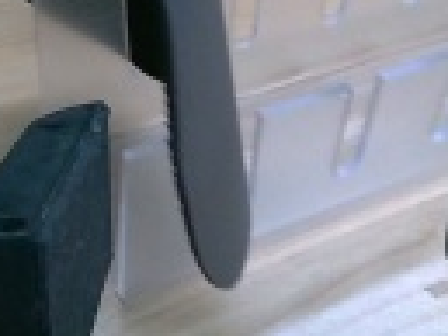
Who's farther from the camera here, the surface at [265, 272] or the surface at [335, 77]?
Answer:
The surface at [335, 77].
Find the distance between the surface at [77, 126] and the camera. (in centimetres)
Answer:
Approximately 9.5 cm.
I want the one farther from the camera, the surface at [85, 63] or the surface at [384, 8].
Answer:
The surface at [384, 8].
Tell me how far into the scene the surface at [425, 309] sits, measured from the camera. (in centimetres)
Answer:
Approximately 23.7 cm.
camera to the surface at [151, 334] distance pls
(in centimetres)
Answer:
Approximately 21.9 cm.
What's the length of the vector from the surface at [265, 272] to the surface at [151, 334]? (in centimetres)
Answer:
Approximately 4.2 cm.
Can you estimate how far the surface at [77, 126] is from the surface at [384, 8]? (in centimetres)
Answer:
Approximately 22.0 cm.
